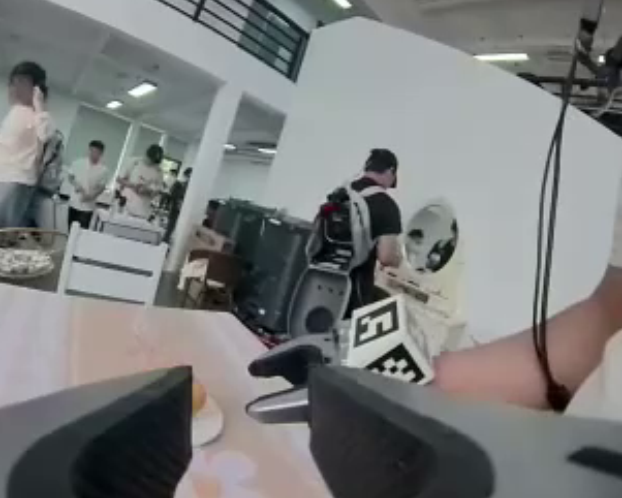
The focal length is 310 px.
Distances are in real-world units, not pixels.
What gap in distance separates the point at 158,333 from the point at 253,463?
406mm

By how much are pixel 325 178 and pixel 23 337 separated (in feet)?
10.21

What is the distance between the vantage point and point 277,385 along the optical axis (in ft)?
2.22

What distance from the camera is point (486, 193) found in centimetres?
231.1

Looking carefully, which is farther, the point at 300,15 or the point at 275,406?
the point at 300,15

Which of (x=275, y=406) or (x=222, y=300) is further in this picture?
(x=222, y=300)

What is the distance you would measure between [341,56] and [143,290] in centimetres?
349.9

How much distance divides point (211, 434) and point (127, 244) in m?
0.85

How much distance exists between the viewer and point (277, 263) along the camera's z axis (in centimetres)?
263.3

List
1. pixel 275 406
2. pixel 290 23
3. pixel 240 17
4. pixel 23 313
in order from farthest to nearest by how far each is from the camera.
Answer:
pixel 290 23
pixel 240 17
pixel 23 313
pixel 275 406

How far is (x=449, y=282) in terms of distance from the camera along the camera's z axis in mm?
2387

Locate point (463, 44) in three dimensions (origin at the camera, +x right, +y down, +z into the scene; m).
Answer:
(3.612, -4.459, 5.966)

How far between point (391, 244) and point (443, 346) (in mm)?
836

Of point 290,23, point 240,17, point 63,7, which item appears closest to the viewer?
point 63,7

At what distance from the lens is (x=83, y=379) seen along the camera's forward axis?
430mm

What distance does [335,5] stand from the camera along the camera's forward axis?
523.0 cm

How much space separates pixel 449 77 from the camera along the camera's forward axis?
252.9 centimetres

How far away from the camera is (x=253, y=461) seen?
1.403 ft

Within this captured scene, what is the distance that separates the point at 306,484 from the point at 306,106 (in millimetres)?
3830

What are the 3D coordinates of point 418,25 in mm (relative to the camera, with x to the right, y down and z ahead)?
(2403, -4540, 5508)

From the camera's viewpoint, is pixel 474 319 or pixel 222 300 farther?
pixel 222 300

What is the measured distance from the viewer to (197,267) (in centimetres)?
231.0

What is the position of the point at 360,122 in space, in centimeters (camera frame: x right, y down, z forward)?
(54.3, -130.0, 310.5)
